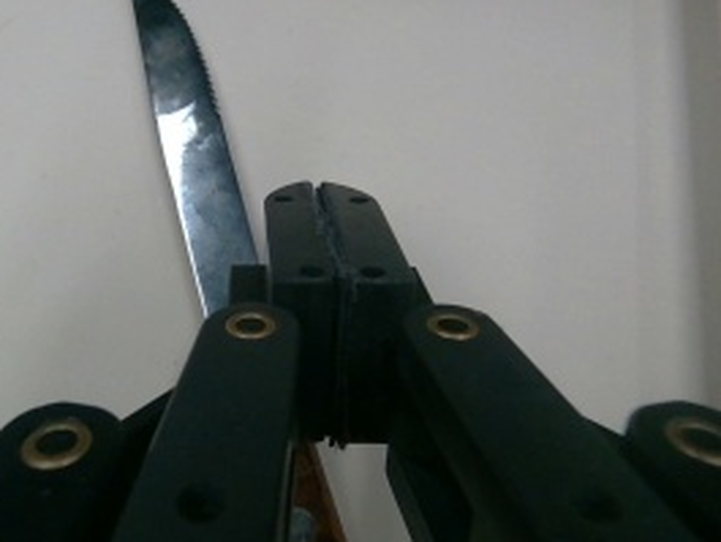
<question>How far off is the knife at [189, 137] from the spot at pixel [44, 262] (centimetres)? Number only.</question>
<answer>4.3</answer>
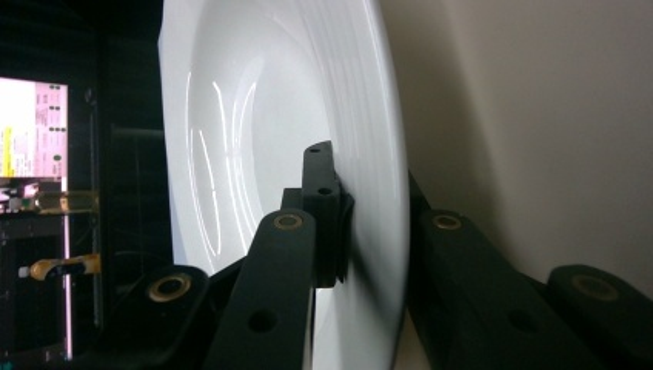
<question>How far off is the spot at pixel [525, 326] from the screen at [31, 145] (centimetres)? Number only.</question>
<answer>159.2</answer>
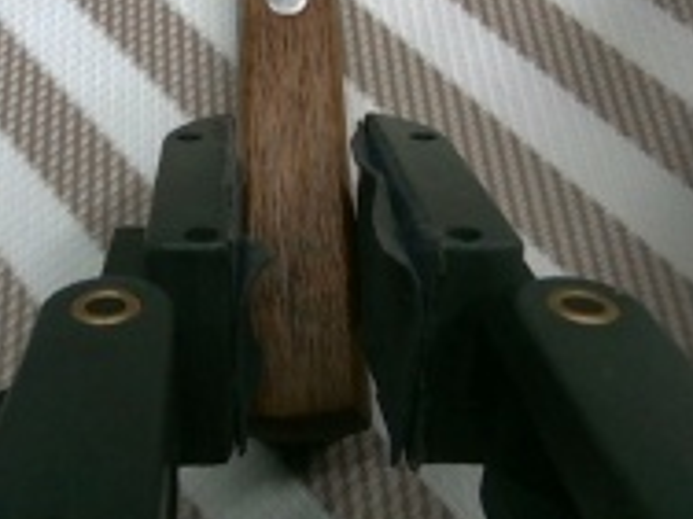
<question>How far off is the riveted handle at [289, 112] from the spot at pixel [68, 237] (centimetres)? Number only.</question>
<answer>3.6</answer>
